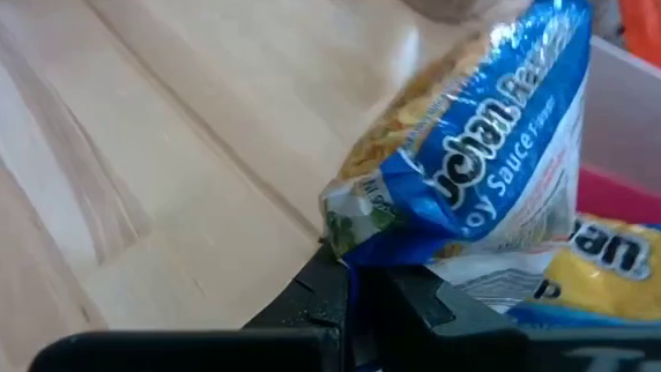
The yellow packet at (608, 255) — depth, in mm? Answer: 122 mm
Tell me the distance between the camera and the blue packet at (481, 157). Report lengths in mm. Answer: 87 mm
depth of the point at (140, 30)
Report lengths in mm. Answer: 268 mm
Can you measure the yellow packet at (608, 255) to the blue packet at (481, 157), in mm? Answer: 73 mm
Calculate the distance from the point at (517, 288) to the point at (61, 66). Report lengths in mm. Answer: 293 mm
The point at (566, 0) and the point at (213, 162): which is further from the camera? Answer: The point at (213, 162)
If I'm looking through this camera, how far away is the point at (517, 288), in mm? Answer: 114 mm
